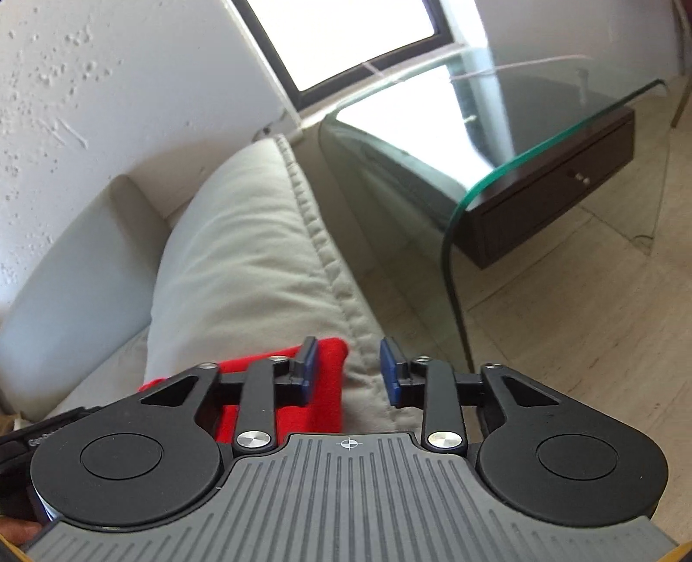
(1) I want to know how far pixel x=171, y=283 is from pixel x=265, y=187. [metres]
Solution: 0.159
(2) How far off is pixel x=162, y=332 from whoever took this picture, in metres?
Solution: 0.289
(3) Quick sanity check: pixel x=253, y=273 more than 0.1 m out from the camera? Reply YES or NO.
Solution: YES
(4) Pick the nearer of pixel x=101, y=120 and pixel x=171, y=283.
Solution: pixel x=171, y=283
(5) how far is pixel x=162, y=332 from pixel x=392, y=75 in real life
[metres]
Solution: 0.705
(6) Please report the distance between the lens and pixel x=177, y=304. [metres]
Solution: 0.290
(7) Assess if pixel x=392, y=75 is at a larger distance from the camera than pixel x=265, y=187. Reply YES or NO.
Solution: YES
